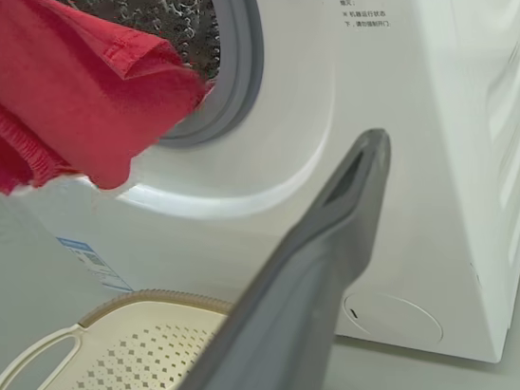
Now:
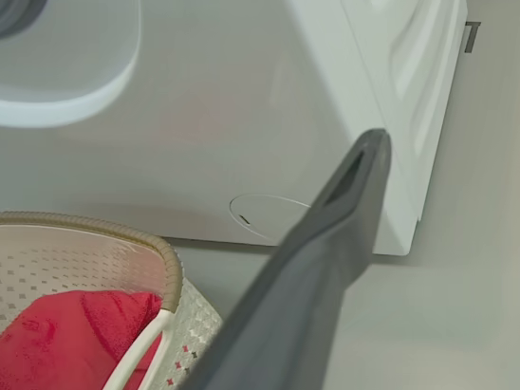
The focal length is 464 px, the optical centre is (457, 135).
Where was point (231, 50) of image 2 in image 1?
[388, 173]
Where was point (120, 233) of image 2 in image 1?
hidden
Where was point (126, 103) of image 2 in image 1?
[287, 206]
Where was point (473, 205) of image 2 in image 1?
out of view
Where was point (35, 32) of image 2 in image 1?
[224, 145]
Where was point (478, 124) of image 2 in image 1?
out of view
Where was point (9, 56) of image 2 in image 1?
[196, 161]
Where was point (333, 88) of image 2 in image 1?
[464, 206]
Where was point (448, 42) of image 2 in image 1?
out of view
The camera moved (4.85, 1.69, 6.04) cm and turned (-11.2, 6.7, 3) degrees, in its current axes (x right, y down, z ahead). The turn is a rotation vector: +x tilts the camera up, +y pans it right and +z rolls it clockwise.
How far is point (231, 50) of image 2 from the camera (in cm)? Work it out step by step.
In image 1: (388, 173)
Lens distortion: small
With the camera's turn undone = (388, 173) rotated by (11.2, -6.7, -3) degrees = (331, 87)
Parallax in x = 331 - 231 = 100 px
Pixels from centre = 331 - 457 = -126 px
Depth = (focal length * move right - pixels from centre * move ahead) / parallax = (464 * 4.85 - (-126) * 6.04) / 100 = (2250.4 - (-761.04)) / 100 = 3011.44 / 100 = 30.1 cm
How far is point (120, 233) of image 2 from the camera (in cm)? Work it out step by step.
In image 1: hidden, so can't triangulate
Depth by eye ~ 41.9 cm
